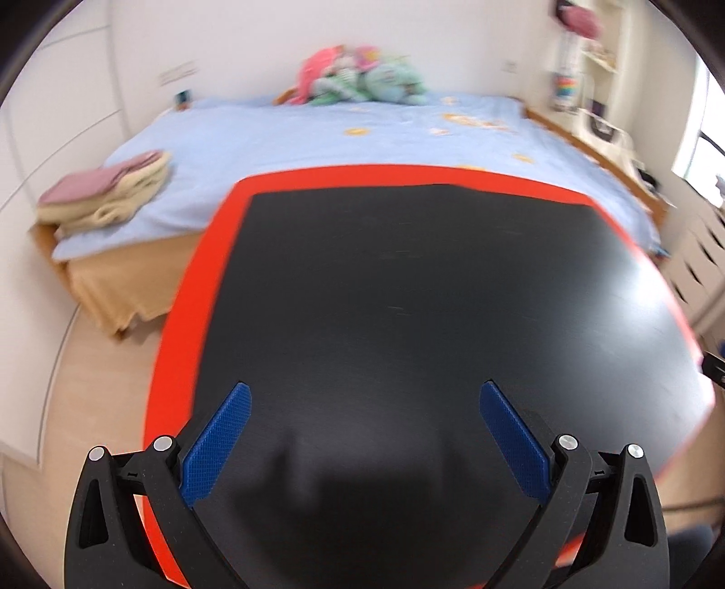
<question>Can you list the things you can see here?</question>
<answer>I can see a black surface with a red border, two gripper fingers with blue pads, a bed with a light blue sheet, folded fabric, a pile of colourful plush-looking items, shelves and white drawers.</answer>
<question>Need to know if the surface at column 288, row 182 is further from the camera than the surface at column 549, row 270. (yes/no)</question>
<answer>Yes</answer>
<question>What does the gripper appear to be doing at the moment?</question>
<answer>The gripper is open and empty over a bare black tabletop, so no particular task is clearly under way yet.</answer>
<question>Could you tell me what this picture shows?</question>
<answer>It shows an open gripper with blue pads above an empty black surface edged in red, with a bed covered in a light blue sheet behind it in a bright room.</answer>
<question>Quick check: how far is the black worktop near column 408, row 281 from the surface at column 288, row 182? Give it in cm.</question>
<answer>Approx. 24.5 centimetres</answer>
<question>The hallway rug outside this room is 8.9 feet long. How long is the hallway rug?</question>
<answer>The hallway rug is 8.9 feet long.</answer>
